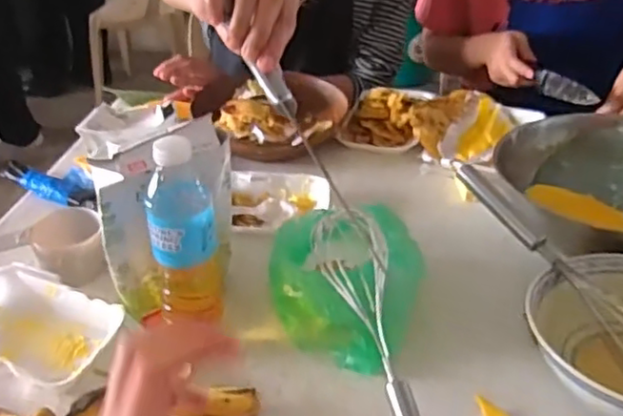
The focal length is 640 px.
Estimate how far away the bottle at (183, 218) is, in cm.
57.2
